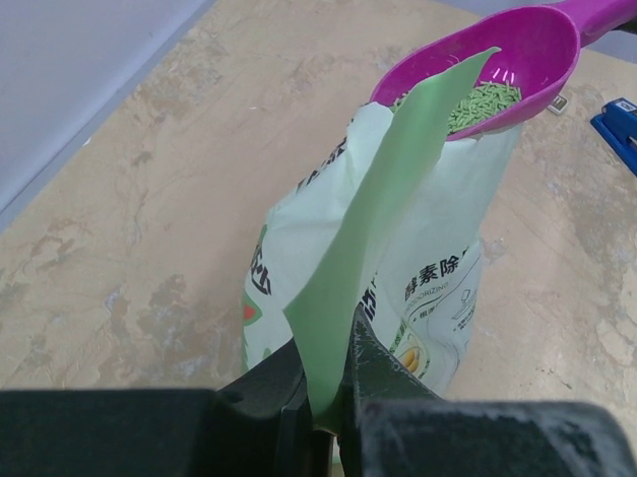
I'm wondering how far point (284, 249) is from point (57, 302). In m, please.

approximately 0.328m

I'm wondering how far point (472, 155) is from point (278, 385). In m, please.

approximately 0.150m

I'm wondering how far point (399, 257) is from point (1, 325). In m, please.

approximately 0.398m

Which is nearer in depth, point (278, 385) or point (1, 325)?

point (278, 385)

Tell me how far into the scene point (253, 123) sits, measured from the camera. In m, please.

approximately 0.514m

What is the distance between the camera and point (399, 257), in m?

approximately 0.186m

Is point (57, 302) or is point (472, 155) the farther one from the camera?

point (57, 302)

Checking: how far is point (284, 249) from my camera right now, in m?

approximately 0.190m

